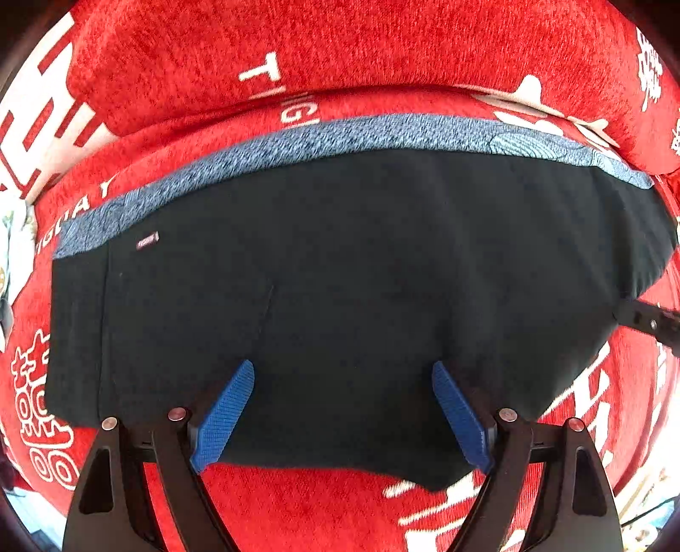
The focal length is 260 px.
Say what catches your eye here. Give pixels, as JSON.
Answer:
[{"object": "red cushion", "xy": [340, 42]}]

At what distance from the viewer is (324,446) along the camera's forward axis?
0.344 ft

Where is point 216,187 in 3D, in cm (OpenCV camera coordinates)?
(-7.3, -6.0, 13.8)

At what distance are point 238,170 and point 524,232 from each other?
6.79 inches

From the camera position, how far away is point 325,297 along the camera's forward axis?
0.119 m

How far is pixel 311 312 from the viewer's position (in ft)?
0.386

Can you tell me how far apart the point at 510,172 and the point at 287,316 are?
0.525 ft

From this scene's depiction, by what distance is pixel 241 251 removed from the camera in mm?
126

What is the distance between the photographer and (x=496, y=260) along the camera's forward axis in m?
0.118

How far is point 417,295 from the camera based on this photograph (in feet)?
0.382

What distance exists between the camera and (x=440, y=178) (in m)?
0.128

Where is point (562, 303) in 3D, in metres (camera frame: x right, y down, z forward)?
(0.128, 0.009, 0.108)

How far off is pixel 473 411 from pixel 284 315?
8.8 cm

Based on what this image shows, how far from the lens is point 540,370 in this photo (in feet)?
0.335

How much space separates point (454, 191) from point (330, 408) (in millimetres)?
128
